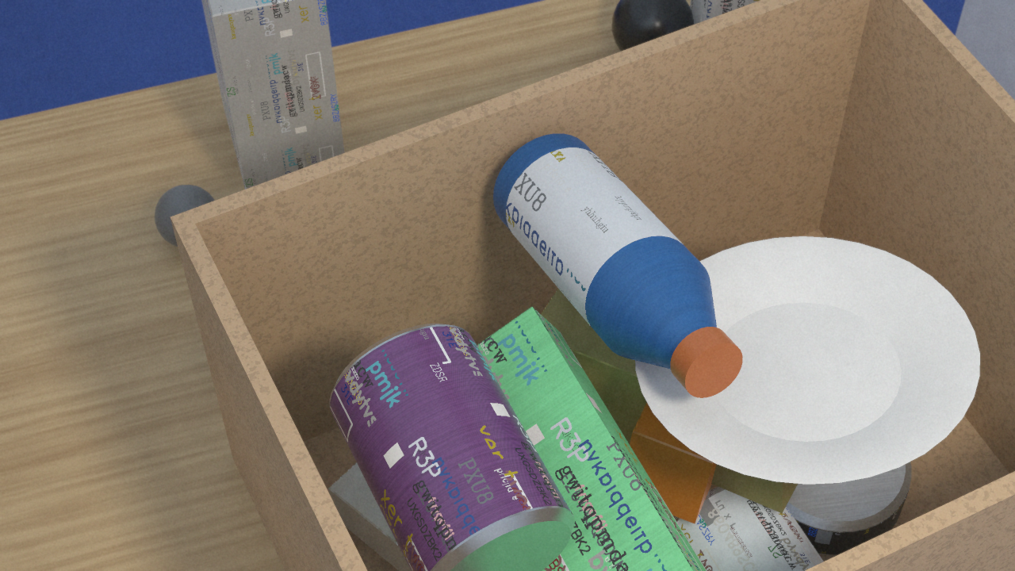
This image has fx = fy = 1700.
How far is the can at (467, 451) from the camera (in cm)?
75.1
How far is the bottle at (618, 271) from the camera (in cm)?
79.4
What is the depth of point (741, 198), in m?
1.00
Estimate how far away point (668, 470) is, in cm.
84.7
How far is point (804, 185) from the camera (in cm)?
102.6
